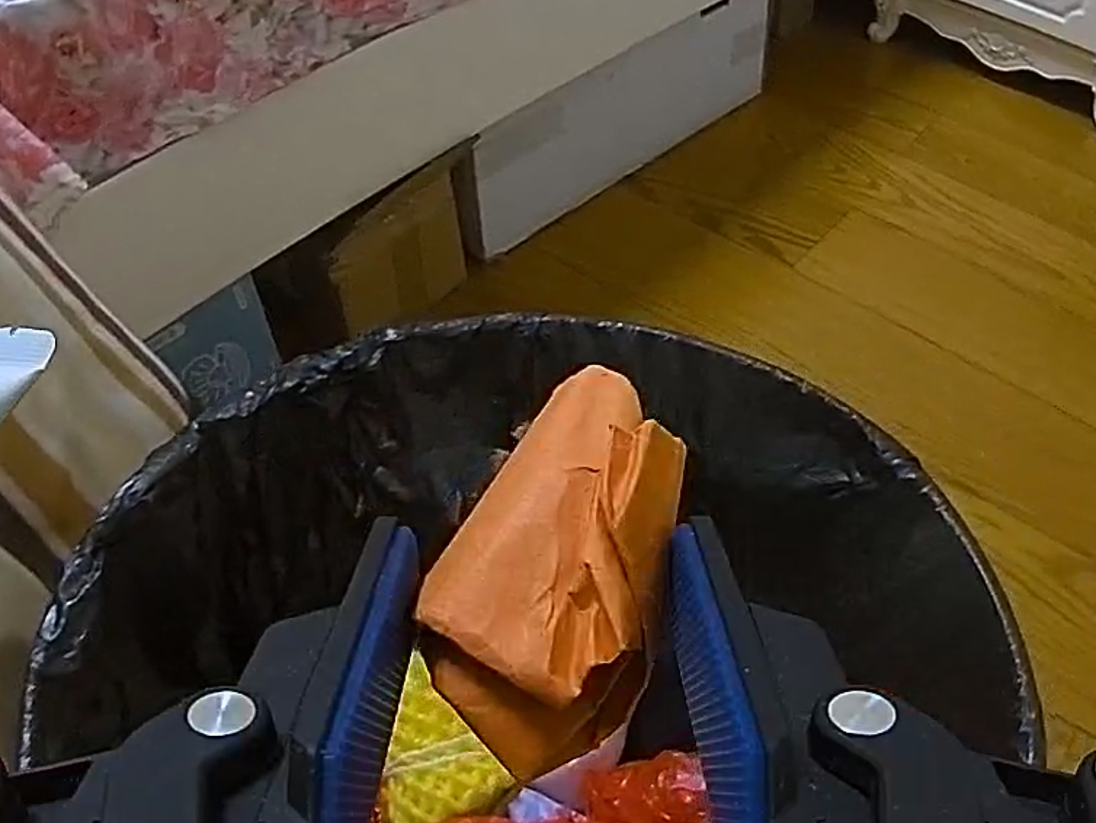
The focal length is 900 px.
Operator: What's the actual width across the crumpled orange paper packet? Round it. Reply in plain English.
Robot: I'd say 3 cm.
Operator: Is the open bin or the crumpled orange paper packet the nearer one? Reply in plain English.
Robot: The crumpled orange paper packet, it seems.
